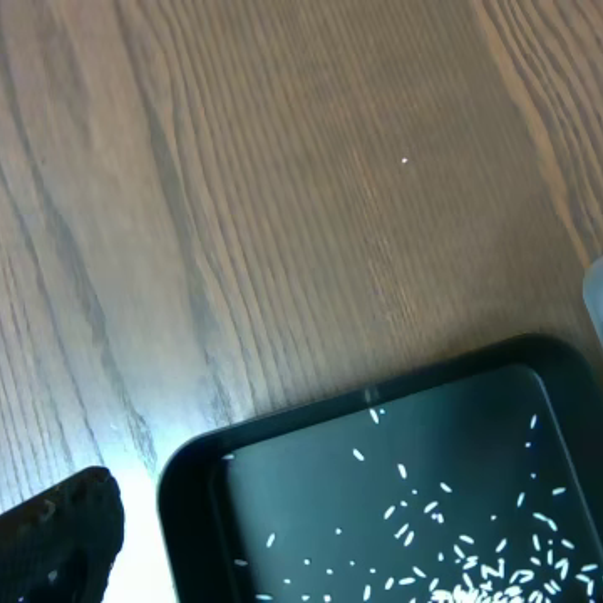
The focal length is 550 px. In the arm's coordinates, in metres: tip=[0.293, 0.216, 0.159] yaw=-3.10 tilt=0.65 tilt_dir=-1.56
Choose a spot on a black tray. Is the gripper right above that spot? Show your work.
Black tray: at (270, 478)
Going straight down, the gripper lands at: (357, 443)
Gap right in the picture ≈ -0.041 m
Gap up in the picture ≈ -0.017 m
Picture right, in the arm's axes = (cos(yaw), sin(yaw)) = (cos(-3.10), sin(-3.10)) = (-0.999, -0.042)
Picture up, in the arm's axes = (-sin(yaw), cos(yaw)) = (0.042, -0.999)
Move = gap right × picture right + gap up × picture up = -0.041 × (-0.999, -0.042) + (-0.017) × (0.042, -0.999) = (0.040, 0.019) m
Goal = tip + move = (0.293, 0.216) + (0.040, 0.019) = (0.333, 0.235) m
Length of the move = √(0.040² + 0.019²) = 0.044 m
Lined up (within 0.02 m)? 0.044 ≥ 0.02, so no
